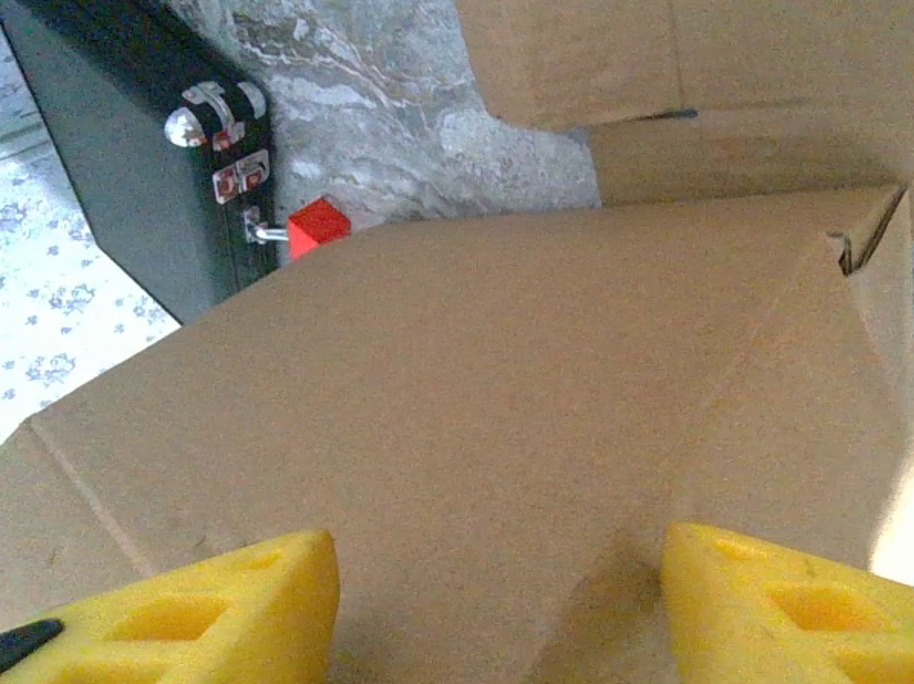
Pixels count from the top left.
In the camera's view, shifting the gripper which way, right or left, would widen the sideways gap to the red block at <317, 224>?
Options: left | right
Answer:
right
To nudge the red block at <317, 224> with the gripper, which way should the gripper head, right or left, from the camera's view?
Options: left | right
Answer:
left
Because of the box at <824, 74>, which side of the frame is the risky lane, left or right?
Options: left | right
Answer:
right
